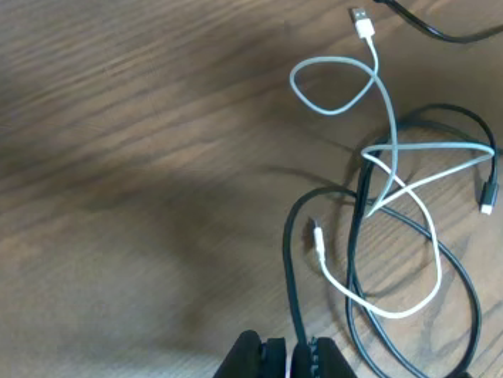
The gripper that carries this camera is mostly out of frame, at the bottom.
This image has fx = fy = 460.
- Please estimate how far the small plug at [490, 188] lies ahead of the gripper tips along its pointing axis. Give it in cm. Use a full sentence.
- Ignoring sideways offset, the small plug at [490, 188] is ahead of the fingertips along the gripper's pointing direction by 29.5cm.
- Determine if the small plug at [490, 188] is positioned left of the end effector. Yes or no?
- no
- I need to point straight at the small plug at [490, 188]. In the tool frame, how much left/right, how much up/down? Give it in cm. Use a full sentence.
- In the gripper frame, pointing the fingers straight at the small plug at [490, 188] calls for a shift of 17.8cm right and 9.9cm down.
